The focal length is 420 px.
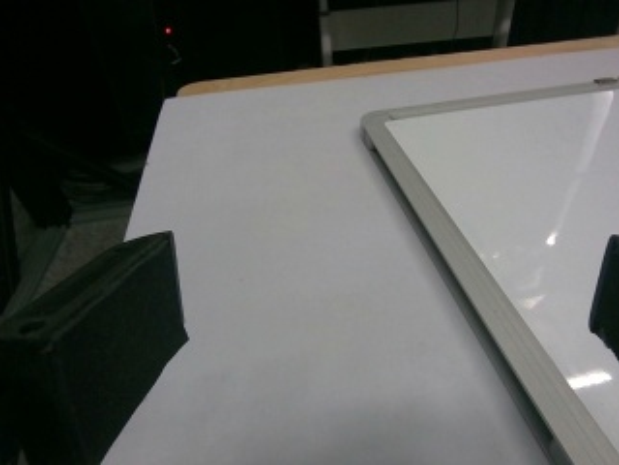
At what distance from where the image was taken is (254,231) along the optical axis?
0.253 m

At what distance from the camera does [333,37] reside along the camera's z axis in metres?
1.685

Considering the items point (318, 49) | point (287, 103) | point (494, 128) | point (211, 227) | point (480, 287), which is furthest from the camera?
point (318, 49)

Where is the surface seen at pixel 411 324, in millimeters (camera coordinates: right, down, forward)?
(47, 42, 188)

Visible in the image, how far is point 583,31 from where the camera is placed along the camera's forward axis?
1672 millimetres

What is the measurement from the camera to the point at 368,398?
16.4 cm

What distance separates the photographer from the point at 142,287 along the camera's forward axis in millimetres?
76

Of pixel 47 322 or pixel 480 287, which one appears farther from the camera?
pixel 480 287

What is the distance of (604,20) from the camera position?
64.74 inches

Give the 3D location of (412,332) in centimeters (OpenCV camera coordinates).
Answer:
(4.7, 4.5, 18.5)

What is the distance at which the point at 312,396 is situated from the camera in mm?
168

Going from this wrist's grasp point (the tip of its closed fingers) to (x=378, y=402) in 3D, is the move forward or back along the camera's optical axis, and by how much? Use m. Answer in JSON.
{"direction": "forward", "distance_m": 0.051}

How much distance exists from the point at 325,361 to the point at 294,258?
0.221 feet

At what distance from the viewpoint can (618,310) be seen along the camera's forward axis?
3.14 inches

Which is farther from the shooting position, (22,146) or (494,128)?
(22,146)

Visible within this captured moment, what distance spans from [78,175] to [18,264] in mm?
395

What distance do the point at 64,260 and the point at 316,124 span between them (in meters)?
1.209

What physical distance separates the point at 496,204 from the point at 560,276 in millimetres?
59

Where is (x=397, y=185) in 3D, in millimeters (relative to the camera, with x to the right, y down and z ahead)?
(58, -31, 273)

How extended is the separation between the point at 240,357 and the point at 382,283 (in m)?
0.076

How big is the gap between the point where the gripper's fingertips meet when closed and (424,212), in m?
0.131

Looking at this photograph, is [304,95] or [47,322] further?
[304,95]

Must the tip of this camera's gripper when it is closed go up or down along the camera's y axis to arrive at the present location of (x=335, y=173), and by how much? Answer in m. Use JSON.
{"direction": "up", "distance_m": 0.049}

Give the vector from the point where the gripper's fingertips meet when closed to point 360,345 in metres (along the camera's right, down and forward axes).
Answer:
(0.003, 0.042, 0.071)

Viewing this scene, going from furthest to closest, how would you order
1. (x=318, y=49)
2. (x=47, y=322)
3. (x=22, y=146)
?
1. (x=318, y=49)
2. (x=22, y=146)
3. (x=47, y=322)

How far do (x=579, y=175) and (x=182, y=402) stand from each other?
25.5 cm

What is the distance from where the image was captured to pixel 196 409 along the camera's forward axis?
171mm
